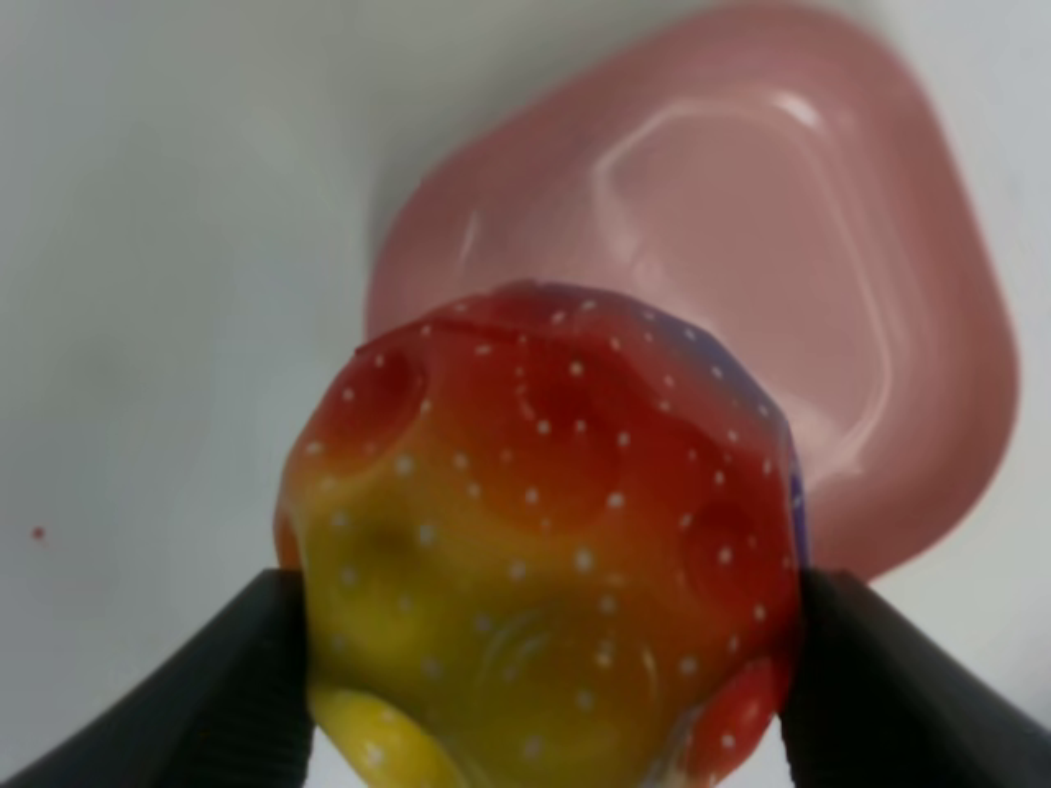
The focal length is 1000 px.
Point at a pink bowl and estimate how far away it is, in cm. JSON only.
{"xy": [854, 245], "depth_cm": 23.5}
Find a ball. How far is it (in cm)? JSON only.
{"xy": [542, 542], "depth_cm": 10.0}
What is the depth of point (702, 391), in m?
0.110
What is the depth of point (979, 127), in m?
0.229
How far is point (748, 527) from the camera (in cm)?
10.5
